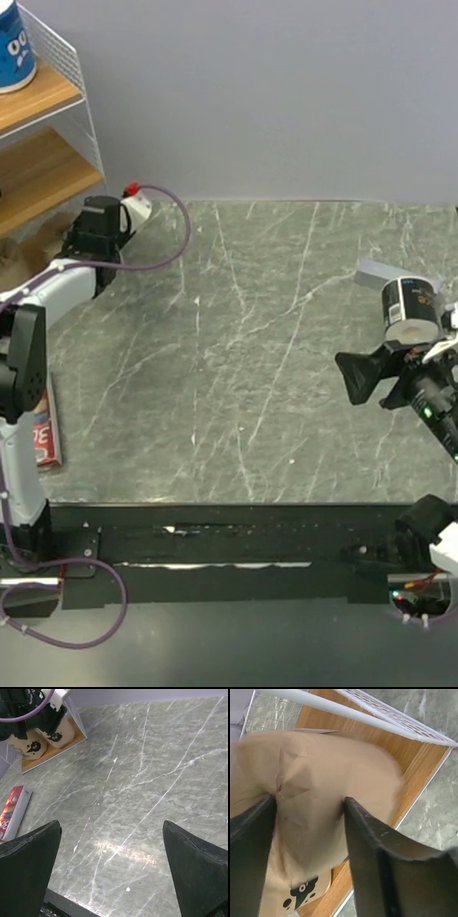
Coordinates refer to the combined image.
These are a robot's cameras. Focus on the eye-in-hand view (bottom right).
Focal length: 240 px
To grasp the bottom tier at column 422, row 763, the jaws have to slide right.
The distance from the fingertips to the tan-brown roll at column 314, row 772 is 25 mm.
Ignoring sideways offset, the bottom tier at column 422, row 763 is ahead of the fingertips along the gripper's pointing direction by 58 mm.
